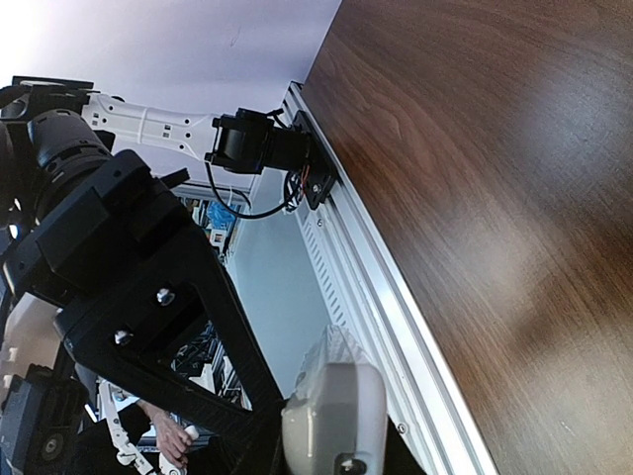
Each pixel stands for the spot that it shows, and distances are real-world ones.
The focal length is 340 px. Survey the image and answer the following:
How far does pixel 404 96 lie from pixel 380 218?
132 mm

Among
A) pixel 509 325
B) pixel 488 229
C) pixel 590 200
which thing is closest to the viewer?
pixel 590 200

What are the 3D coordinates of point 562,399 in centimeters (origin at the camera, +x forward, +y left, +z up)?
(15.3, -14.9, -10.1)

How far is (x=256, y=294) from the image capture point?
0.67 meters

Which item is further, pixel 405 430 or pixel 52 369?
pixel 405 430

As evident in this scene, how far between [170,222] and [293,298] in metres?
0.42

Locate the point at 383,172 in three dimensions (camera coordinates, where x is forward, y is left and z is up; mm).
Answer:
(347, -65, 66)

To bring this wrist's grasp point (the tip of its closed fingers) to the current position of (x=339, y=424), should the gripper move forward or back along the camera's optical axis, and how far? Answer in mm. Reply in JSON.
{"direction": "back", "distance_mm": 38}

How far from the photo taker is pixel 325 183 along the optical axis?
43.5 cm

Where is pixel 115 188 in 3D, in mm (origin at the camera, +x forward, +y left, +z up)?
(90, 64, 15)

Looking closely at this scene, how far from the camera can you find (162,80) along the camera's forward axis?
0.54 m

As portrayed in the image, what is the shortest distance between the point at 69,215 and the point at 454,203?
25.6 cm

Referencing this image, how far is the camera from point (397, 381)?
0.951 feet

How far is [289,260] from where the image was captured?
53.6 cm

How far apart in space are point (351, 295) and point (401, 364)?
105 millimetres

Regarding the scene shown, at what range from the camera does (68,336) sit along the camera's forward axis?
0.09 meters

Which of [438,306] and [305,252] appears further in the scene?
[305,252]

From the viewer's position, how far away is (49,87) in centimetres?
16.0

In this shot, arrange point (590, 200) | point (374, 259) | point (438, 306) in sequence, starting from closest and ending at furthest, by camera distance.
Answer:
1. point (590, 200)
2. point (438, 306)
3. point (374, 259)

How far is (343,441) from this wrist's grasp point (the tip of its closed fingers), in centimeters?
4.3

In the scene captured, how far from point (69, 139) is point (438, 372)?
11.73 inches

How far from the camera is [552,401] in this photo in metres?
0.16

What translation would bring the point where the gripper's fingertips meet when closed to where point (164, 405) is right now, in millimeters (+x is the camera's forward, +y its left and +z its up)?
(0, 53, -1)

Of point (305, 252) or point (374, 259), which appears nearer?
point (374, 259)

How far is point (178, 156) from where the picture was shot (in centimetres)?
66.5

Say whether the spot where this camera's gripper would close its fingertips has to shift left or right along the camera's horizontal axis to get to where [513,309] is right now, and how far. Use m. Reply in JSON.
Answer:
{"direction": "right", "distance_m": 0.129}

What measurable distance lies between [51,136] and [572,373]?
0.32 m
